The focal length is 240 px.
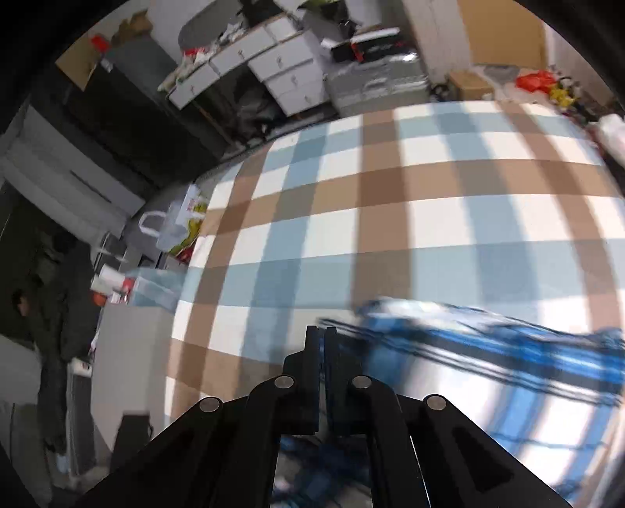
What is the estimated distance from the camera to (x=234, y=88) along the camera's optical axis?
43.49 inches

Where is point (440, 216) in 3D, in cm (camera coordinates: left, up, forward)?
(-13.0, 6.0, 24.0)

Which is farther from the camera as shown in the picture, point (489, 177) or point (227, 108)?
point (227, 108)

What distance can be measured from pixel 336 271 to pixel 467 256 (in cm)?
13.9

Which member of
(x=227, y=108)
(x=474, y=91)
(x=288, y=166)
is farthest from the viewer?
(x=227, y=108)

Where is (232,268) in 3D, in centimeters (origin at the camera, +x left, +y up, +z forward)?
(12.9, 0.5, 33.7)

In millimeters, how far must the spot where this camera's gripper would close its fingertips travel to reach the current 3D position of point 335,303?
120

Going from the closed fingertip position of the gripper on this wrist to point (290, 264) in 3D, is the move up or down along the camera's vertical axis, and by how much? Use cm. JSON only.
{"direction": "up", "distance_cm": 4.5}

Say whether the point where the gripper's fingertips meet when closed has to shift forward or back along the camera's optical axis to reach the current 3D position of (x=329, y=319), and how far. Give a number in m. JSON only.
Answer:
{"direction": "forward", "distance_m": 0.114}

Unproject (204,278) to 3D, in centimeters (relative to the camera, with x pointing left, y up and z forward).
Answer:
(18.1, -1.1, 35.0)

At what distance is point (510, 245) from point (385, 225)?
0.465ft

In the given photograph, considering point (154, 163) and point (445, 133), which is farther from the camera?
point (154, 163)

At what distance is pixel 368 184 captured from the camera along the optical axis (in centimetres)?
30.2

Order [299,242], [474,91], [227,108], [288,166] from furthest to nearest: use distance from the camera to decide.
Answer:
1. [227,108]
2. [474,91]
3. [288,166]
4. [299,242]

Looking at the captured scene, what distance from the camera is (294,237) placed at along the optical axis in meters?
0.32

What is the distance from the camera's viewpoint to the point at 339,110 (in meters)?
0.96

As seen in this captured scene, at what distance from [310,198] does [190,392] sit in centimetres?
31.8

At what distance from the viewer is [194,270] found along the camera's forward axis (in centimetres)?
37.0

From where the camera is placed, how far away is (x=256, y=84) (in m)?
1.08

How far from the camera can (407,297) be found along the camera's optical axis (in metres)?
0.22

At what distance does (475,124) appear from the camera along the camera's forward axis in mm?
270

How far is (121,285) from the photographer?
0.70 m

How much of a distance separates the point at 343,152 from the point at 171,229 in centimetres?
77.8

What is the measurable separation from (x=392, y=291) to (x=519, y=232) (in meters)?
0.16

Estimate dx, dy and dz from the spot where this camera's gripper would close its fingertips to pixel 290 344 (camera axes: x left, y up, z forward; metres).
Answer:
(0.033, -0.040, 0.118)

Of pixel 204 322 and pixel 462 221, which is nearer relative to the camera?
pixel 462 221

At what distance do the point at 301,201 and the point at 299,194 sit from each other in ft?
0.06
